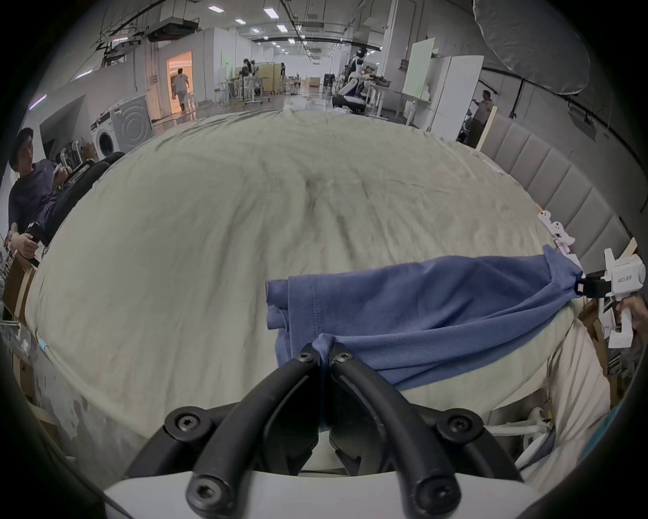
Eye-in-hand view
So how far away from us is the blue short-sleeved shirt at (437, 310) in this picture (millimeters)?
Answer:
154 mm
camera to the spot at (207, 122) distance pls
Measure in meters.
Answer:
0.609 m
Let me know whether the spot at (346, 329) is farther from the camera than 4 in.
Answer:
yes
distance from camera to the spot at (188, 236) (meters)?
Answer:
0.201 m
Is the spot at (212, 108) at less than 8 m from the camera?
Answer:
yes
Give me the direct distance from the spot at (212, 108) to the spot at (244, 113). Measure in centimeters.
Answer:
536.0 cm
